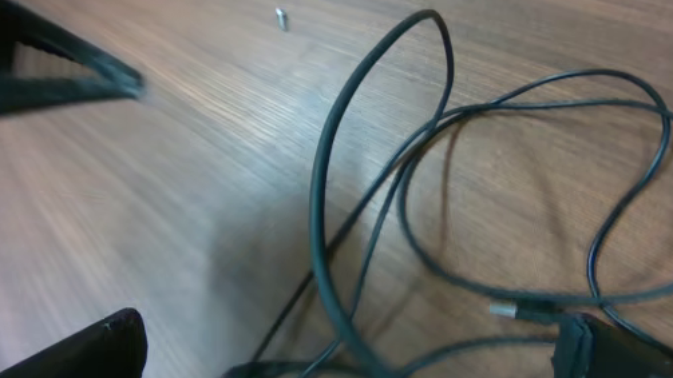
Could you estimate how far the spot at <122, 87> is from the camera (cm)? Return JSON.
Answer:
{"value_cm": 23.6}
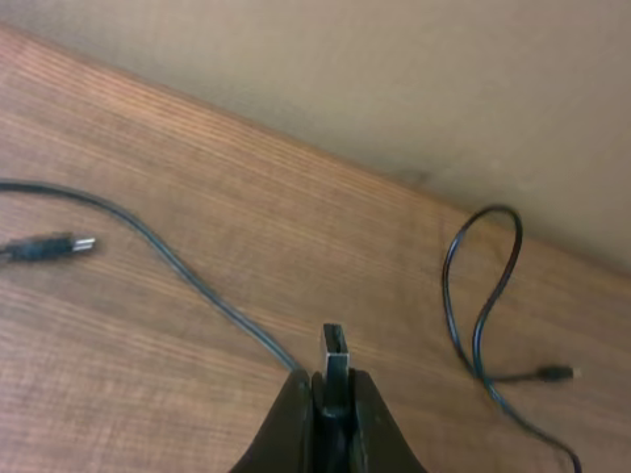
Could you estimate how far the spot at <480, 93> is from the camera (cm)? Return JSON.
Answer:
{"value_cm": 21.6}
